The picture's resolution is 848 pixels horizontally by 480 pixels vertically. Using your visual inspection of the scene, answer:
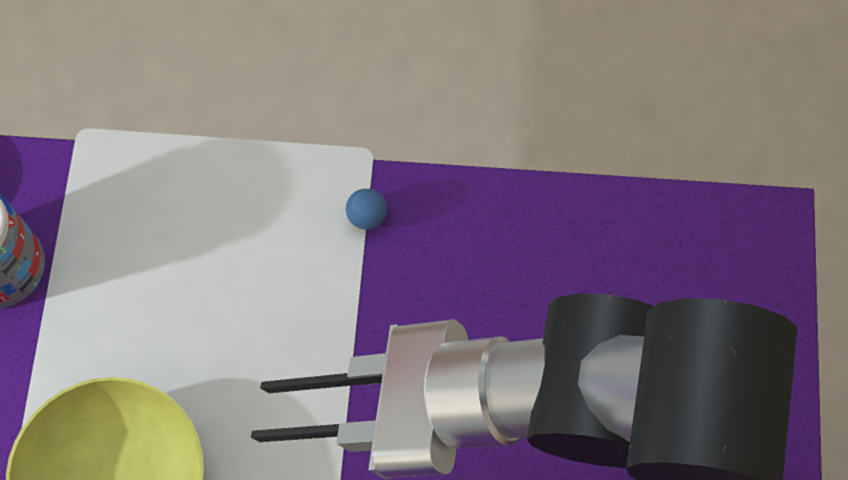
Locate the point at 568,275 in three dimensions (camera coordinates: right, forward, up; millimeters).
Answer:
(139, 1285, -34)

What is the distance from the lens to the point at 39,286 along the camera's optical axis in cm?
128.5

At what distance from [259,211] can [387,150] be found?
0.998 metres

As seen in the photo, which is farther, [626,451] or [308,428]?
[308,428]

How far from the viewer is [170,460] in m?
1.217

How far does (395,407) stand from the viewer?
0.939 m

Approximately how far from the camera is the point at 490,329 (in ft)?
4.157

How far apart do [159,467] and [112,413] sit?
66mm

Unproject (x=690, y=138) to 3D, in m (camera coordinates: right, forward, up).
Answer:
(0.458, 2.297, 0.174)

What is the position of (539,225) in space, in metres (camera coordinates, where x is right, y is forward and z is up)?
(0.113, 1.303, 0.014)

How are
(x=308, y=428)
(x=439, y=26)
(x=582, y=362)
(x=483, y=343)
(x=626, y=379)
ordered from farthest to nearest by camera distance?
(x=439, y=26), (x=308, y=428), (x=483, y=343), (x=582, y=362), (x=626, y=379)

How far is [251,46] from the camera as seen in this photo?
7.757ft

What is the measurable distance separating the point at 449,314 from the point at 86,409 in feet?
1.137

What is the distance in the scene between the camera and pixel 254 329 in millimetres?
1268

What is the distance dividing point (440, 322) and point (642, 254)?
39.3 cm

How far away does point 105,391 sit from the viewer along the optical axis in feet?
3.972

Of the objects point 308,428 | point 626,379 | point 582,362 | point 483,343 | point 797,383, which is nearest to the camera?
point 626,379

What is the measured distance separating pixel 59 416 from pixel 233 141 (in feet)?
1.048

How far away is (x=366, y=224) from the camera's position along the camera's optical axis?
4.182 ft

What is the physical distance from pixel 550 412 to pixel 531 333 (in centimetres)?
42.2

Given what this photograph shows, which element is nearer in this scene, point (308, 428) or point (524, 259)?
point (308, 428)

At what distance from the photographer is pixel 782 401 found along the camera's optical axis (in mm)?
729

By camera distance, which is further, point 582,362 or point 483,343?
point 483,343
